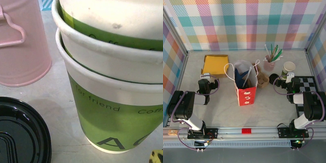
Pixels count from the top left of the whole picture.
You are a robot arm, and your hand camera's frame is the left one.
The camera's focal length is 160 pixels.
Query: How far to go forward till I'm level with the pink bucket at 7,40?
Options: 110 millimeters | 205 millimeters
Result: 110 millimeters
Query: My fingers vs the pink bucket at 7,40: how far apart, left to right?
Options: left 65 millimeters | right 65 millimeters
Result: left 65 millimeters
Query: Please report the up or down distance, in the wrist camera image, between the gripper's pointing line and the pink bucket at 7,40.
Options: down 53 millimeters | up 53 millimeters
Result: up 53 millimeters
